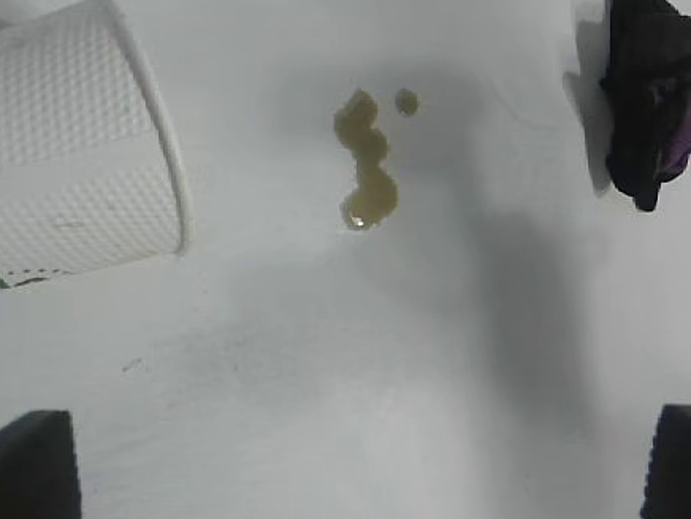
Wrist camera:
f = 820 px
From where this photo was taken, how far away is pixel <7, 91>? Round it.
23 cm
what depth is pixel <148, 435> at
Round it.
34 cm
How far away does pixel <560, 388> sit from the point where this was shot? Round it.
42 cm
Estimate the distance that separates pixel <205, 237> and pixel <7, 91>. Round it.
13 cm
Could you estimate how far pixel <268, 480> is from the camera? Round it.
37 cm
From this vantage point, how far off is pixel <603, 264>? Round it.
42 cm
